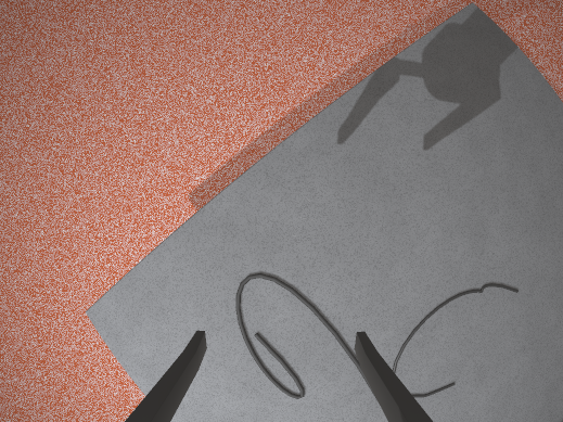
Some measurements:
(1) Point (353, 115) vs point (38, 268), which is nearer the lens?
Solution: point (353, 115)
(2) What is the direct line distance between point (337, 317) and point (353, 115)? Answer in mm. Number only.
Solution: 294
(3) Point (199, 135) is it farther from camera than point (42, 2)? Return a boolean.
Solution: False
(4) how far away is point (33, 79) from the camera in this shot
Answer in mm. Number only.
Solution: 1234
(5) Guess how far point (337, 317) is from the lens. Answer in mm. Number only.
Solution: 392
